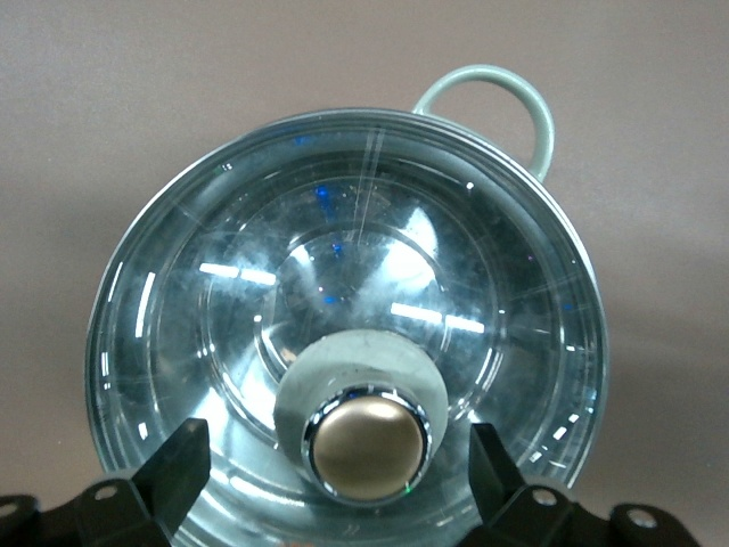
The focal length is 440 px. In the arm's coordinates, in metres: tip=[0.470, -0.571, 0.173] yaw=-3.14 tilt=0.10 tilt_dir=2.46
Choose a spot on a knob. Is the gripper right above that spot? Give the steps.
Knob: pixel (367, 443)
Where the gripper would land: (340, 445)
Offset right in the picture: about 0.009 m
Offset up in the picture: about 0.012 m
Picture right, in the arm's axes = (cos(yaw), sin(yaw)) = (cos(-3.14), sin(-3.14)) = (-1.000, -0.002)
Picture up, in the arm's axes = (-sin(yaw), cos(yaw)) = (0.002, -1.000)
Move = offset right * picture right + offset up * picture up = 0.009 * (-1.000, -0.002) + 0.012 * (0.002, -1.000) = (-0.009, -0.012) m
Goal = tip + move = (0.470, -0.571) + (-0.009, -0.012) = (0.461, -0.583) m
Distance to move = sqrt((-0.009)^2 + (-0.012)^2) = 0.015 m
Lined up (within 0.02 m)? 0.015 < 0.02, so yes
